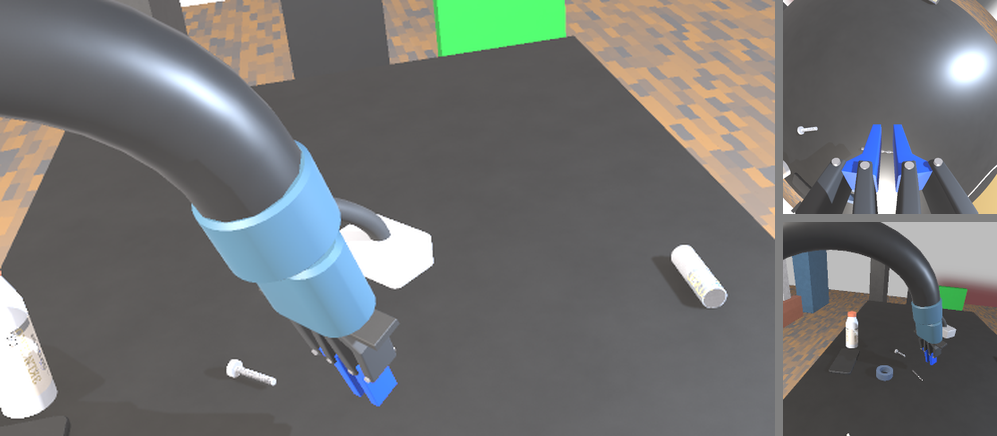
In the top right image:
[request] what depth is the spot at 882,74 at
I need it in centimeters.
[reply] 13.7 cm
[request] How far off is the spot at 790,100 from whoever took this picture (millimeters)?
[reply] 134 mm
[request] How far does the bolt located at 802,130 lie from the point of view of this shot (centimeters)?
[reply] 12.5 cm
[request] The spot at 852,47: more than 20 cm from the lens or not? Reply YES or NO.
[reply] NO
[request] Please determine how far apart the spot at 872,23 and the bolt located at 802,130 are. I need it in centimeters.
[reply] 22.2 cm
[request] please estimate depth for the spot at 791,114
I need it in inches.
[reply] 5.3 in
